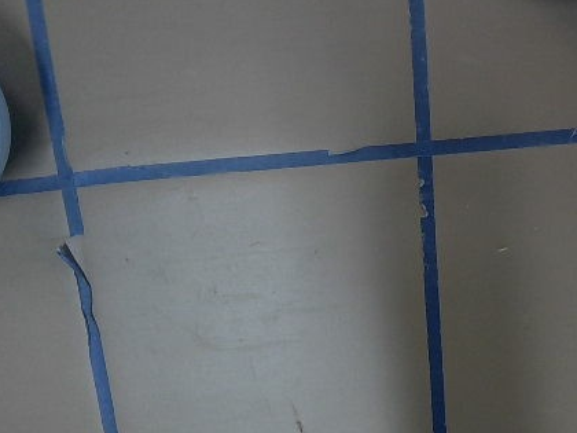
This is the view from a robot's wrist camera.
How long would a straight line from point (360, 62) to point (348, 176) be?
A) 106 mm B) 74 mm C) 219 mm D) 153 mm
B
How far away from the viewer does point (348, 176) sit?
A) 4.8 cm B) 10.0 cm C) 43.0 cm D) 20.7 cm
C
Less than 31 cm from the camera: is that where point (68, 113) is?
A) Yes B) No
B
